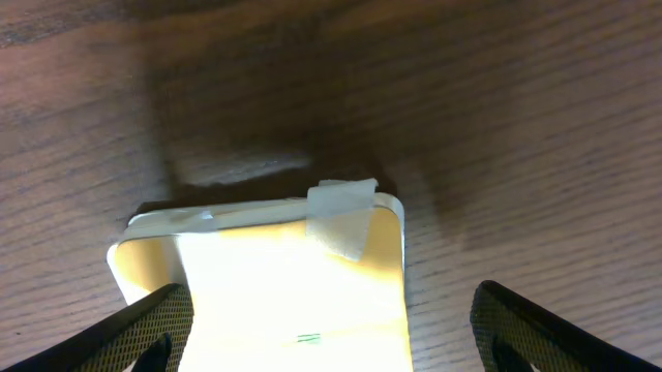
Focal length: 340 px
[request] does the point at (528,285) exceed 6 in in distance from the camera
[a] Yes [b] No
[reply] b
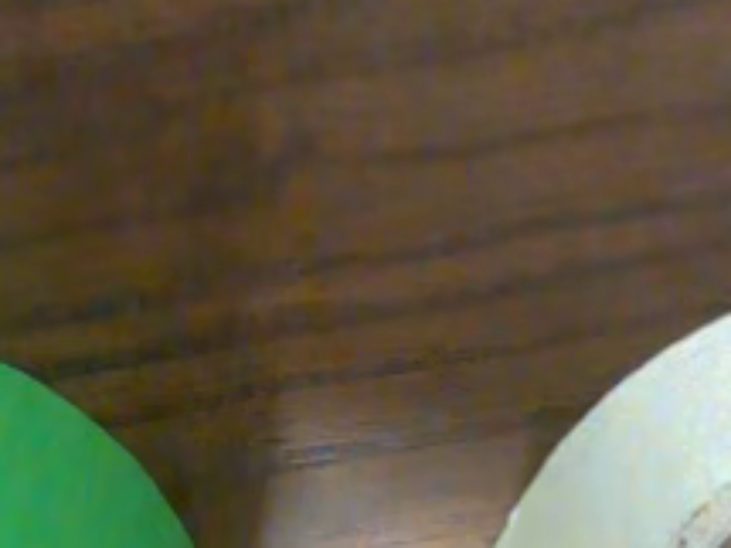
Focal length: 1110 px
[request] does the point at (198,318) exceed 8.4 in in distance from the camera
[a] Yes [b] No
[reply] b
